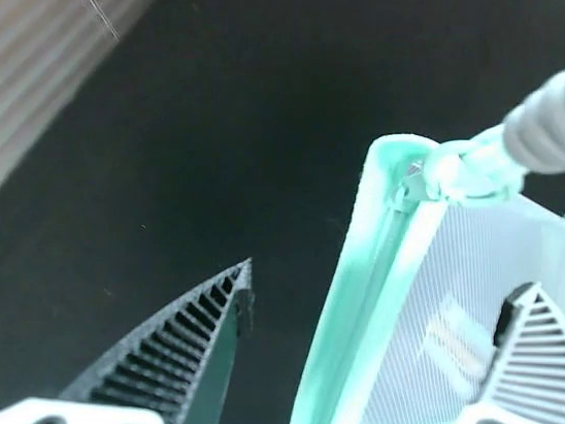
1. From where this photo was taken, how far away is pixel 56,98? [millimetres] Just the number.
464
2. What's the distance from my viewpoint to pixel 240,80? [millimetres] Just the number.
428
3. How far is pixel 34,365 from where the picture was taken? [millimetres] Just the number.
363
4. Quick one: pixel 268,378 nearer the lens than pixel 156,223?
Yep.
5. Depth of pixel 351,11 from the viewer? [millimetres] Just the number.
434
6. What is the depth value of pixel 271,408? [millimetres] Just the number.
321
7. How far from pixel 156,223 is pixel 351,11? [millimetres] Just the number.
262
